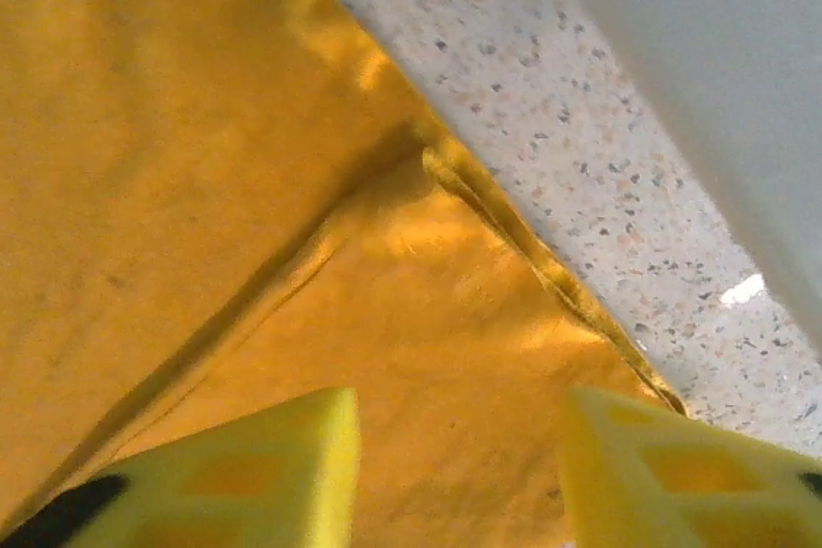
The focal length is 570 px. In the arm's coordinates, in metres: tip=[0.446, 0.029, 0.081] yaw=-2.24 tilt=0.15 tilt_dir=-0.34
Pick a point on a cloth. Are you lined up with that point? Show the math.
Cloth: at (235, 223)
Where the gripper would land: (468, 257)
Offset right in the image ≈ -0.064 m
Offset up in the image ≈ 0.010 m
Image right, in the arm's axes = (cos(yaw), sin(yaw)) = (cos(-2.24), sin(-2.24)) = (-0.620, -0.784)
Image up, in the arm's axes = (-sin(yaw), cos(yaw)) = (0.784, -0.620)
Move = offset right × image right + offset up × image up = -0.064 × (-0.620, -0.784) + 0.010 × (0.784, -0.620) = (0.048, 0.044) m
Goal = tip + move = (0.446, 0.029) + (0.048, 0.044) = (0.494, 0.073) m
Distance to move = √(0.048² + 0.044²) = 0.065 m
Lined up (within 0.02 m)? 0.065 ≥ 0.02, so no
